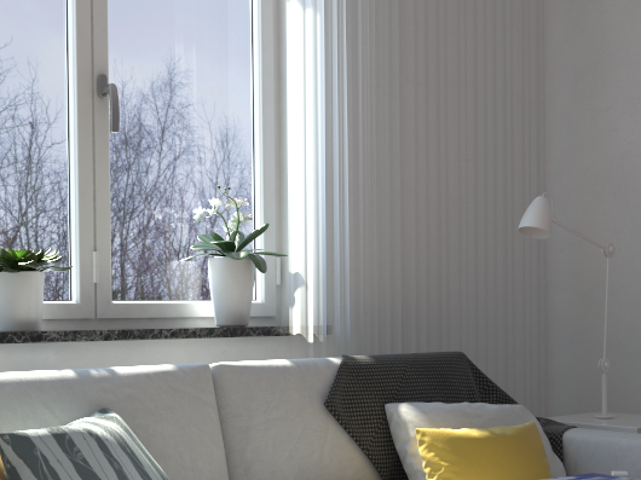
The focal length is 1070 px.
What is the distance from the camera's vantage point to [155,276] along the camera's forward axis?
3.43 metres

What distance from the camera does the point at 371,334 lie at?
3.62m

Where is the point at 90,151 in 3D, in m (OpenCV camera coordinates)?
(-0.70, -0.27, 3.25)

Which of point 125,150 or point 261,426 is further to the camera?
point 125,150

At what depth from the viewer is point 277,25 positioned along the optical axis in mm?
3803

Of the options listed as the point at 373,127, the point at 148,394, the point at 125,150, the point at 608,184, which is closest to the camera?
the point at 148,394

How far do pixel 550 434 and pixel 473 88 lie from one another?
134 cm

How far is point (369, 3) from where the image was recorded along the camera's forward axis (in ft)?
12.1

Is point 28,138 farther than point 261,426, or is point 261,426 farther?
point 28,138

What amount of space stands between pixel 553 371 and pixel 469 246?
74 cm

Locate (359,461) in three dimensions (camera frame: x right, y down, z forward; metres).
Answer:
(0.11, 0.63, 3.05)

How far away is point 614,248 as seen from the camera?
150 inches

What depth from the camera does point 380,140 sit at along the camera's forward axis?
3.67 meters

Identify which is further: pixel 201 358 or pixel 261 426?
pixel 201 358

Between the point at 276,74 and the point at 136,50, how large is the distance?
557 mm

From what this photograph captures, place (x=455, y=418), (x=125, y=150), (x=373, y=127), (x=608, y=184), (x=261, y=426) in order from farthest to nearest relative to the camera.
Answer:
(x=608, y=184), (x=373, y=127), (x=125, y=150), (x=455, y=418), (x=261, y=426)

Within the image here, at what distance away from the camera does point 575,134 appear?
4330mm

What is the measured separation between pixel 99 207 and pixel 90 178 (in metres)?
0.09

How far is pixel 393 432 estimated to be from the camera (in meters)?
3.10

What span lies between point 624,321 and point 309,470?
1.71 metres

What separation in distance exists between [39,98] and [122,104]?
0.96 ft

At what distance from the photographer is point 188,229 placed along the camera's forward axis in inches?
139

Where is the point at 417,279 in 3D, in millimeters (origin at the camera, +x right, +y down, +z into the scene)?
(336, 140, 3753)
